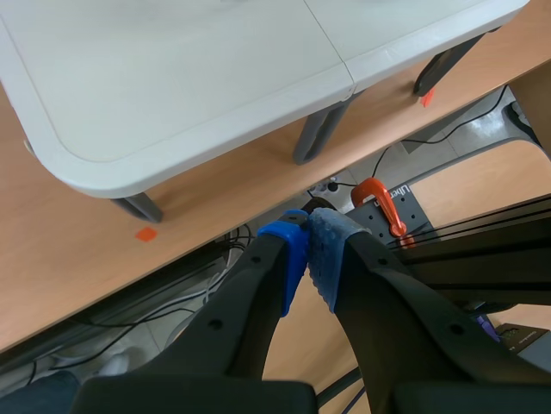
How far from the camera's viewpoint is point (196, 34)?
305mm

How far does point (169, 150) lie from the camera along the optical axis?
11.13 inches

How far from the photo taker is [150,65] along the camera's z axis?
0.294 meters

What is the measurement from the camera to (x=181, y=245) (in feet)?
1.591

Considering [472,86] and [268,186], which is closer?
[268,186]

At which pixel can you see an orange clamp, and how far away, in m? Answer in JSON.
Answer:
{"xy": [379, 198], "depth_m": 0.500}

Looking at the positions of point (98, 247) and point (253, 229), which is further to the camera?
point (253, 229)

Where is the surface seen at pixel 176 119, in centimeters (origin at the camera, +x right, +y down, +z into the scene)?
(-8.6, -8.1, 28.7)

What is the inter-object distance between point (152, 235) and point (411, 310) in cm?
46.1

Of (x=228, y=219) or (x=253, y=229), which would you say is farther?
(x=253, y=229)

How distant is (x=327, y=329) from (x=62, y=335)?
18.00 inches

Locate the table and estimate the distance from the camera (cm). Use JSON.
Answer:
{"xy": [172, 69], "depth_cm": 29.6}

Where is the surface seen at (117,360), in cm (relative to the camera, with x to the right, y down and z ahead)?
(-48.9, 44.7, 102.0)

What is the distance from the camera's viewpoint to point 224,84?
29.9 cm

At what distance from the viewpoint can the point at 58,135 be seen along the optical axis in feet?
0.884

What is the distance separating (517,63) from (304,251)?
730 millimetres

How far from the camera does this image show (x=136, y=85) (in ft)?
0.945

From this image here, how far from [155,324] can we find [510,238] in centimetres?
107.2

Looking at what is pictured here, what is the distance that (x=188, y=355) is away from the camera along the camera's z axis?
0.062 metres
